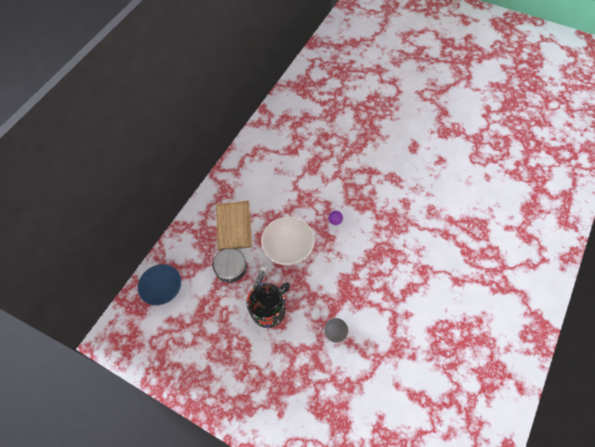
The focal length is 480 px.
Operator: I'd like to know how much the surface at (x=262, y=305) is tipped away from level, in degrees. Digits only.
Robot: 0
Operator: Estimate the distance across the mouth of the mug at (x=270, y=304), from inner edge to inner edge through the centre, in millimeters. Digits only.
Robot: 81
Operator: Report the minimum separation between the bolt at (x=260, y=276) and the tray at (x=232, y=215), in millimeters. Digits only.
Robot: 66
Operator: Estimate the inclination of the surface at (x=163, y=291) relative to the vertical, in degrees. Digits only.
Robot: 90
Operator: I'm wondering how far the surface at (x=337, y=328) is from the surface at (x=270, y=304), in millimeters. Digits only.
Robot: 187
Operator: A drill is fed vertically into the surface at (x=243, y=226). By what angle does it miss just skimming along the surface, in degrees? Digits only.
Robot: 90
